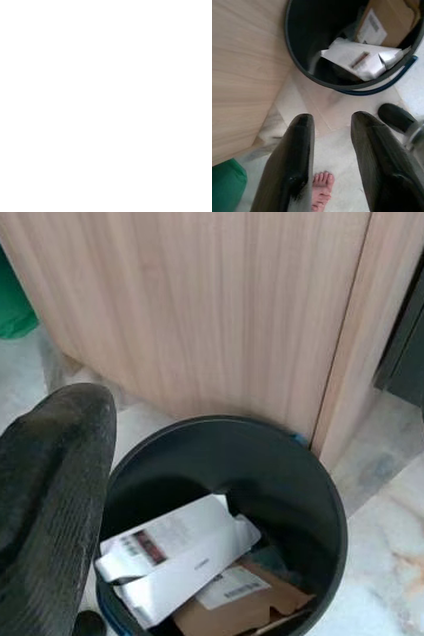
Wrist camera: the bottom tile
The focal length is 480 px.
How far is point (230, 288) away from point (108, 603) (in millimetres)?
351

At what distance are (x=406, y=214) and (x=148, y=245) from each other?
27.0 cm

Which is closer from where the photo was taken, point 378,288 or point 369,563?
point 378,288

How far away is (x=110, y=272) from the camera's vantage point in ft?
1.99

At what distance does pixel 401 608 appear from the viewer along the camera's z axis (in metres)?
0.74

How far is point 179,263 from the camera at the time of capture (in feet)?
1.65

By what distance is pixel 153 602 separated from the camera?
0.55 meters

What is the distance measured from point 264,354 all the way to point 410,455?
18.87 inches

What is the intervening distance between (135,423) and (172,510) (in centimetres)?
26.1

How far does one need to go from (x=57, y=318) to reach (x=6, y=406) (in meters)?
0.25

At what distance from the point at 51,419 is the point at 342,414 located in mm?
539

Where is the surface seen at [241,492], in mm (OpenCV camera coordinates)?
(45, 106, 739)

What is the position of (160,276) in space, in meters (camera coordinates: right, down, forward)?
(-0.058, -0.168, 0.542)

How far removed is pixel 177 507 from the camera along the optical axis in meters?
0.72

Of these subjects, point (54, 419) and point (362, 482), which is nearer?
point (54, 419)

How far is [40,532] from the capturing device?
63 mm

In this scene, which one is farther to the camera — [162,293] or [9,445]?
[162,293]

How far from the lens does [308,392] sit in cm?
52.8

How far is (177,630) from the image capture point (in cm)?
56.9

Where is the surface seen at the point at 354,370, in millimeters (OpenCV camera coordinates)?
(149, -56, 494)

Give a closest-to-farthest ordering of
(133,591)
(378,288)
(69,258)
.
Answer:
(378,288) < (133,591) < (69,258)

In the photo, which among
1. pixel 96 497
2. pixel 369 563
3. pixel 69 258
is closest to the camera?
pixel 96 497

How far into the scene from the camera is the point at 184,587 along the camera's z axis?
599 mm
